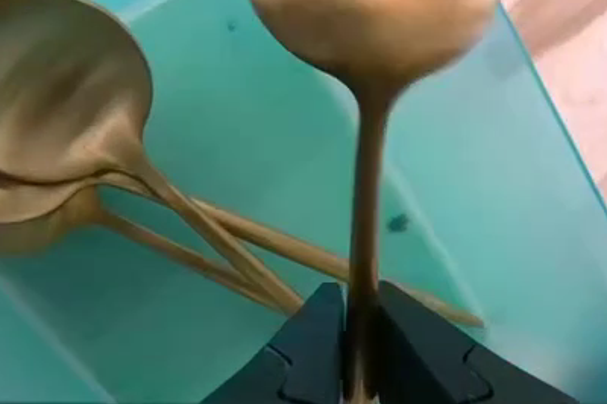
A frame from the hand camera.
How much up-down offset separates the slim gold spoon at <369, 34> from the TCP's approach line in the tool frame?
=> up by 6 centimeters
